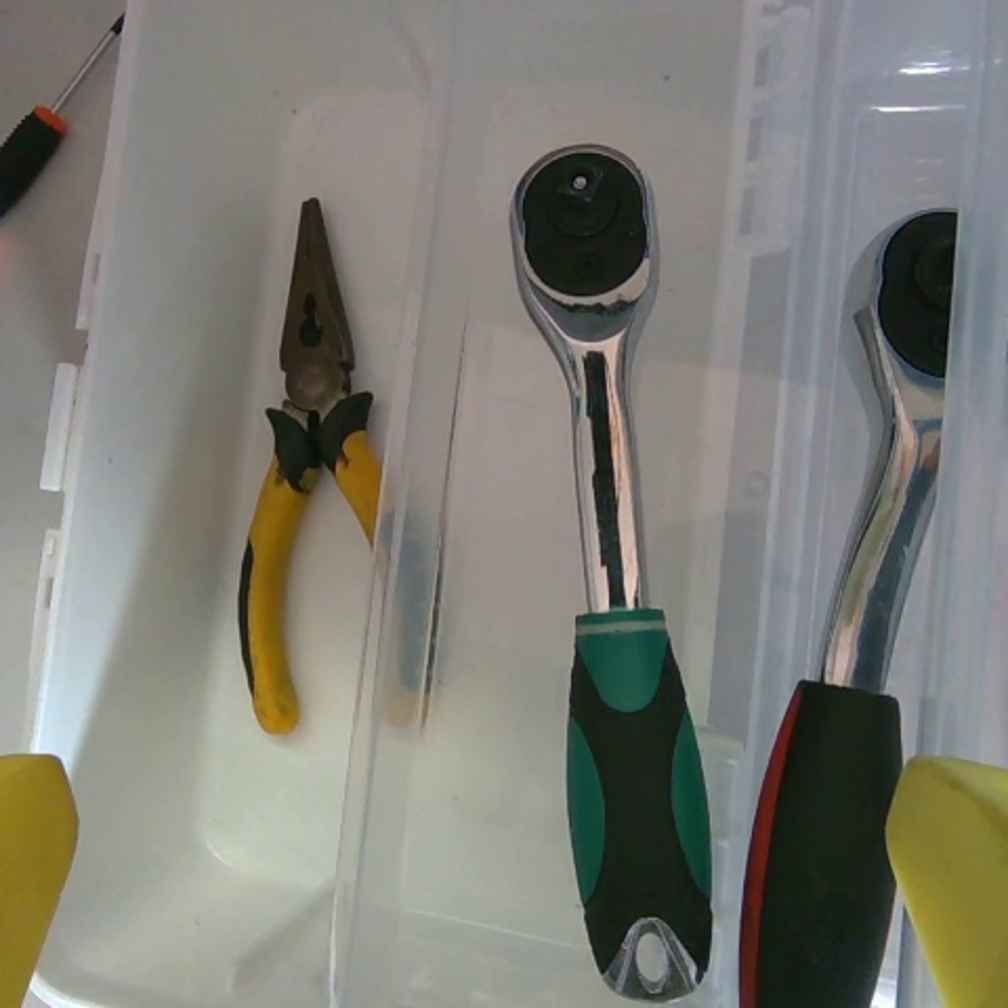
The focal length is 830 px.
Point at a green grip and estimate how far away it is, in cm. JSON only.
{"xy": [635, 771], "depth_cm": 14.0}
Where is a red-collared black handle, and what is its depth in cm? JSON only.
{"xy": [817, 904], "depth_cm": 13.1}
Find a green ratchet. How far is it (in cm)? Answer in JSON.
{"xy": [584, 236], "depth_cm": 15.1}
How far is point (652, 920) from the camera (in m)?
0.14
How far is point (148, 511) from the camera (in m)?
0.22
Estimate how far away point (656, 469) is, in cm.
23.0
